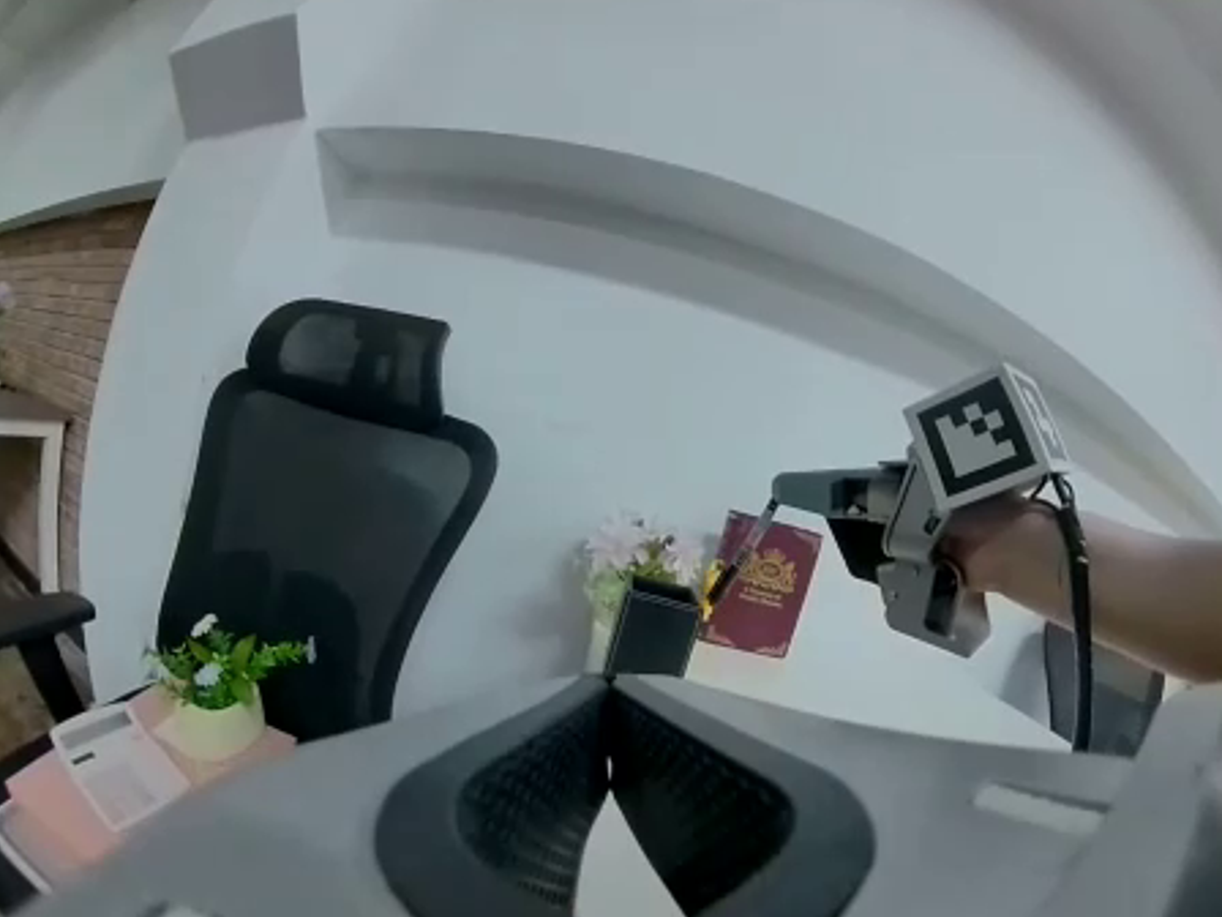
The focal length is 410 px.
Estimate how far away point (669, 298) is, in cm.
70.5
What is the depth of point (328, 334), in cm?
53.9
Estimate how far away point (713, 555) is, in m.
0.72
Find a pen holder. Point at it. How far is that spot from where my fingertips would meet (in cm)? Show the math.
Where the fingertips would meet: at (634, 669), depth ≈ 11.0 cm
Pen holder: at (653, 629), depth ≈ 42.2 cm
Forward = object depth - fingertip depth = 42.2 - 11.0 = 31.2 cm
Right of the fingertips ≈ 4.2 cm
Down from the fingertips ≈ 10.6 cm
Distance = √(forward² + right² + down²) = √(31.2² + 4.2² + 10.6²) = 33.2 cm
